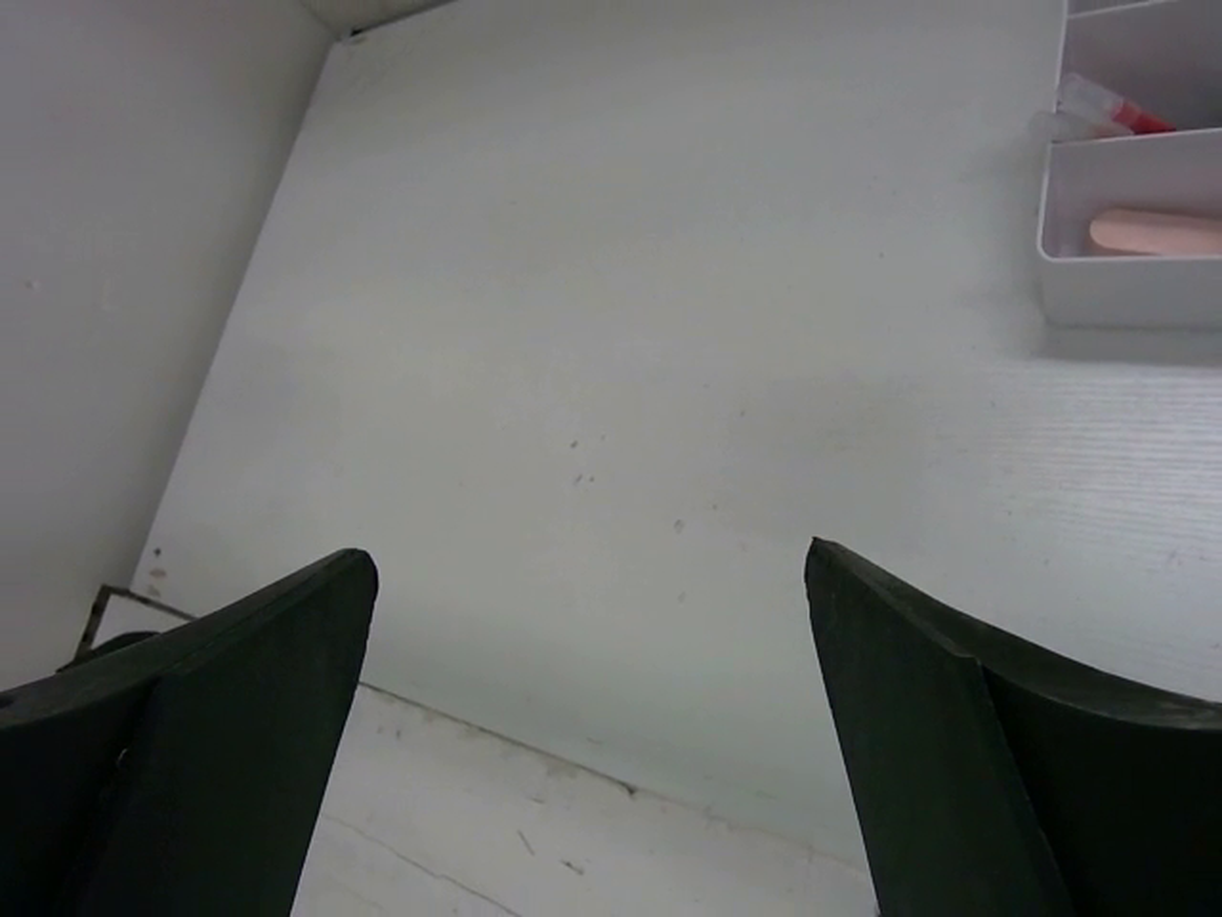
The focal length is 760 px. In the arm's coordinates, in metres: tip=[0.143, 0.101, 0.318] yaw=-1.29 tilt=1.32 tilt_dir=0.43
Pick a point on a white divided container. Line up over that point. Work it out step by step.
White divided container: pixel (1156, 52)
Where the gripper would land: (902, 696)
Offset right in the image ≈ 0.170 m
Offset up in the image ≈ 0.257 m
Image right, in the arm's axes = (cos(yaw), sin(yaw)) = (cos(-1.29), sin(-1.29)) = (0.277, -0.961)
Image up, in the arm's axes = (-sin(yaw), cos(yaw)) = (0.961, 0.277)
Move = offset right × image right + offset up × image up = 0.170 × (0.277, -0.961) + 0.257 × (0.961, 0.277) = (0.294, -0.092) m
Goal = tip + move = (0.143, 0.101) + (0.294, -0.092) = (0.437, 0.009) m
Length of the move = √(0.294² + (-0.092)²) = 0.308 m
Lined up before moving (within 0.02 m)? 0.308 ≥ 0.02, so no
